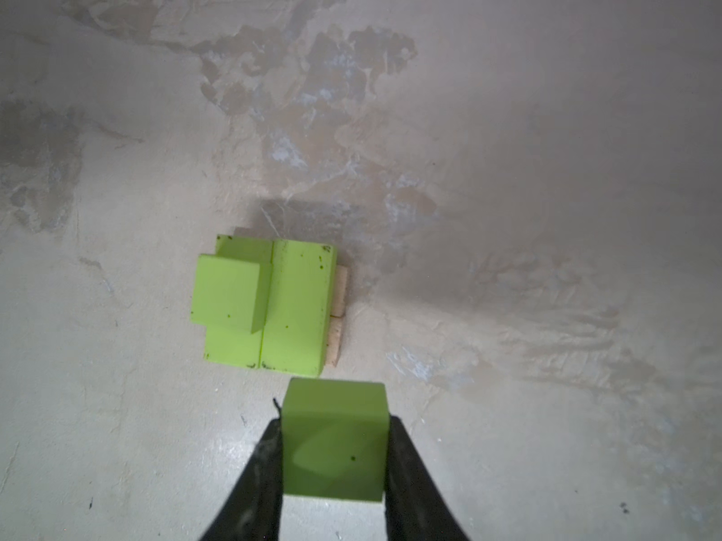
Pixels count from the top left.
How far should the jaws open to grab the small lime-green cube @ (333,414)? In centimeters, please. No need to be exact. Answer: ~3 centimeters
